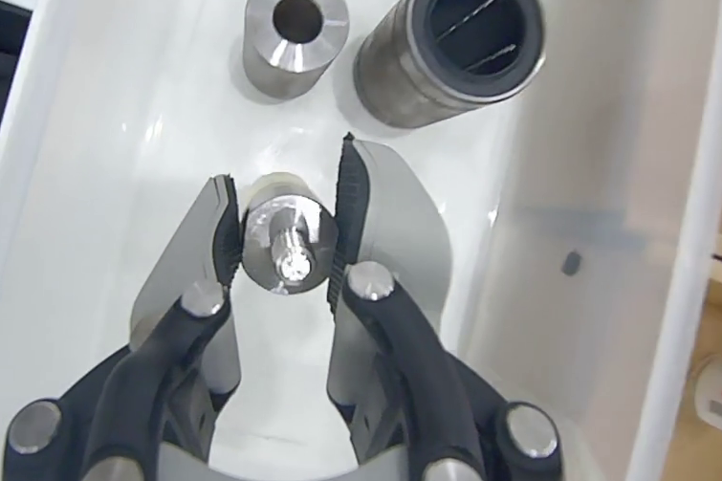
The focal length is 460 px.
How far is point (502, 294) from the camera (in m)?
0.212
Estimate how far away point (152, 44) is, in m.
0.203
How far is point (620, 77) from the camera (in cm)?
17.1
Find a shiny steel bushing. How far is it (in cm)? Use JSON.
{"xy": [291, 28], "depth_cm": 17.3}
